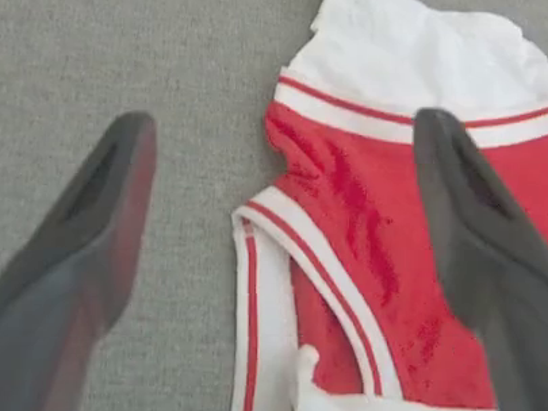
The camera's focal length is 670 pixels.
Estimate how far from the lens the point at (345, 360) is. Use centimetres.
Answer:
26.4 cm
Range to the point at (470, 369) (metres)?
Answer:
0.275 m
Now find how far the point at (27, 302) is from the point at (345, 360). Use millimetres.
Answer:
202 mm
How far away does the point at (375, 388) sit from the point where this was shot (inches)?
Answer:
10.3 in
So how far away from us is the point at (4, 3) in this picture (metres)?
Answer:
0.296 m
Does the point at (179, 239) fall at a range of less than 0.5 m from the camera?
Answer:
yes
